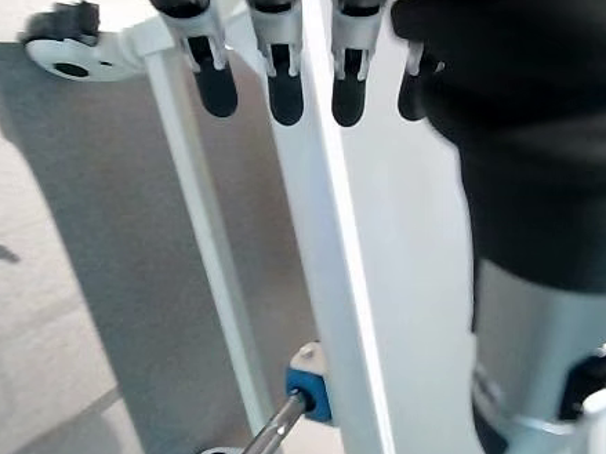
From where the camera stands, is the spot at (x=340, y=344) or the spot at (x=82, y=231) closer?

the spot at (x=340, y=344)

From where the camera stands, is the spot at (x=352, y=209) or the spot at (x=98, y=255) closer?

the spot at (x=352, y=209)

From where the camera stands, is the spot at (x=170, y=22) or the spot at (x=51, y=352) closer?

the spot at (x=170, y=22)

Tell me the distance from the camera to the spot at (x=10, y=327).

57.0 cm

